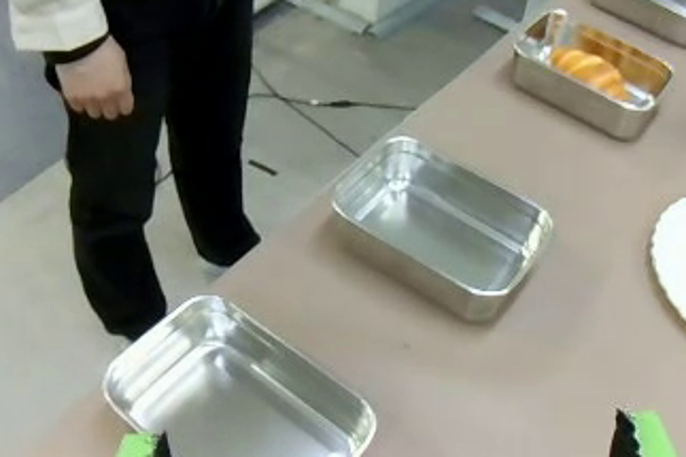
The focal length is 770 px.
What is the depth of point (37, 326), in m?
1.668
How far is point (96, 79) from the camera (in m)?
0.837
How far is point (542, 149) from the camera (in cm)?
82.2
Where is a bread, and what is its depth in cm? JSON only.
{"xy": [582, 66], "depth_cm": 91.0}
